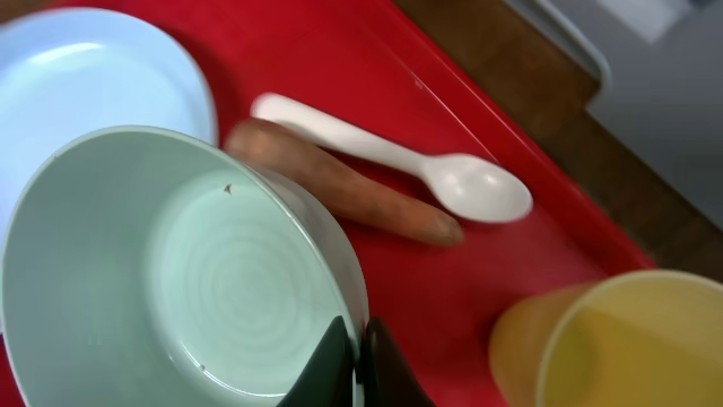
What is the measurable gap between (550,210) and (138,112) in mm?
246

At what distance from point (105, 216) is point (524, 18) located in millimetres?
244

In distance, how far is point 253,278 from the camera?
13.2 centimetres

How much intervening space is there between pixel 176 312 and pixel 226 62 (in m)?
0.16

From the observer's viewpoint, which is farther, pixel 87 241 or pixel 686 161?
pixel 686 161

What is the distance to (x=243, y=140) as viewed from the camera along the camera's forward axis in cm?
18.1

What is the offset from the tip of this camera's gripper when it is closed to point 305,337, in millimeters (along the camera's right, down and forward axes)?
(-19, 13, 33)

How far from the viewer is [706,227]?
0.19 m

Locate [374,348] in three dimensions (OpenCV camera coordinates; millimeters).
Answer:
(3, 29, 73)

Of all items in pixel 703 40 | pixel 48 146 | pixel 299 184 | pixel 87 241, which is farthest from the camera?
pixel 48 146

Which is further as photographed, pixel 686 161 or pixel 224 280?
pixel 686 161

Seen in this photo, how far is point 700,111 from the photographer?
0.532ft

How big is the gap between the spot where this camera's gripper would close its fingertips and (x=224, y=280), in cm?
6.4

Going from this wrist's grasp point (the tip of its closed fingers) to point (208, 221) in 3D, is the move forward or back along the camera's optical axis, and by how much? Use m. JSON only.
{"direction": "forward", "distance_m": 0.039}

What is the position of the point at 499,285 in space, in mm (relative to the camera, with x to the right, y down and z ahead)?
(72, 42, 191)

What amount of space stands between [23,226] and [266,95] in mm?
140

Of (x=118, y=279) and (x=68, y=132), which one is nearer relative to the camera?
(x=118, y=279)

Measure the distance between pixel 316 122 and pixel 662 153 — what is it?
18.3cm

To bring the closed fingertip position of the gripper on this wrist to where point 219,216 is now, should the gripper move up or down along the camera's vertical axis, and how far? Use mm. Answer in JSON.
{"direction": "up", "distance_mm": 29}

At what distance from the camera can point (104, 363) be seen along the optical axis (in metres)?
0.13

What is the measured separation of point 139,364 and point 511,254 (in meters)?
0.17

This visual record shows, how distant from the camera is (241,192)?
0.422 feet

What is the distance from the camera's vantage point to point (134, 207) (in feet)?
0.42

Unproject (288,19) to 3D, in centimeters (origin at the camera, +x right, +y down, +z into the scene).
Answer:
(-4.6, -11.7, 23.1)

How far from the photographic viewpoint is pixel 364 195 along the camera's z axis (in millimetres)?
183

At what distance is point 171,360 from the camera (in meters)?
0.14

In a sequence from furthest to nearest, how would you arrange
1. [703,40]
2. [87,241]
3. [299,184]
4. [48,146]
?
[48,146], [703,40], [299,184], [87,241]
